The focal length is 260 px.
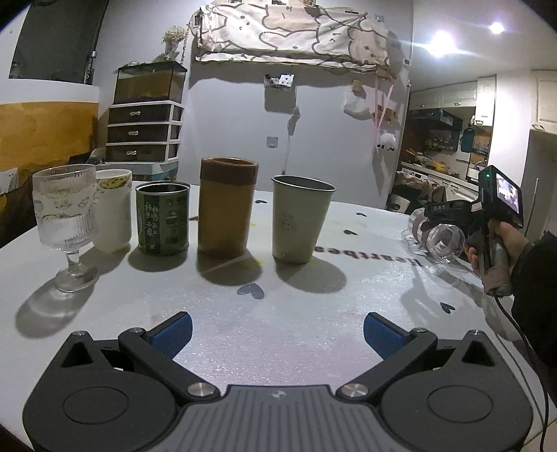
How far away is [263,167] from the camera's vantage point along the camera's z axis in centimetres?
119.3

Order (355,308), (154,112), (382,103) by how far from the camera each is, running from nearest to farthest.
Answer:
(355,308), (154,112), (382,103)

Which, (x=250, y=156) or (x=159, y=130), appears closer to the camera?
(x=159, y=130)

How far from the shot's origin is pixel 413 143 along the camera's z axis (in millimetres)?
2899

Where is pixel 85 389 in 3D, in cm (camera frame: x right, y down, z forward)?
(-5.2, 3.7, 4.9)

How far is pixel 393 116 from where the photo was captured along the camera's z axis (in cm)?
106.5

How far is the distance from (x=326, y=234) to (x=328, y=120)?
895 mm

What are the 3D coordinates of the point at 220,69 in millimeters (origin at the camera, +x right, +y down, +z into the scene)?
(-271, -868, 974)

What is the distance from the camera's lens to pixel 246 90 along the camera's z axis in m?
1.028

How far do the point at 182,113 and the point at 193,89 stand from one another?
0.135 meters

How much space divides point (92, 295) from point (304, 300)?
21.3 cm

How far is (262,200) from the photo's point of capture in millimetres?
581

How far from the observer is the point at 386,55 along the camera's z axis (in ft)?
2.867

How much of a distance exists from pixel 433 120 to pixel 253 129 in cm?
247.6

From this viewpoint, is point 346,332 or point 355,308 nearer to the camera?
point 346,332

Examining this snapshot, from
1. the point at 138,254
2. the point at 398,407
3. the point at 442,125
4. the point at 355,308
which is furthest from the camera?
the point at 442,125

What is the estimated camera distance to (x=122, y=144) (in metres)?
0.907

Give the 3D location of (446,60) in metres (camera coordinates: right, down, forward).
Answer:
(1.414, -1.629, 1.371)

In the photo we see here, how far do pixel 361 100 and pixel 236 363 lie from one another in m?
1.265

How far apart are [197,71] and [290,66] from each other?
0.441m

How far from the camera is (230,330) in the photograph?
0.669 feet

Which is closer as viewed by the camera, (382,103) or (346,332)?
(346,332)

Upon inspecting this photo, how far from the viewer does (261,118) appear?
109.1 cm
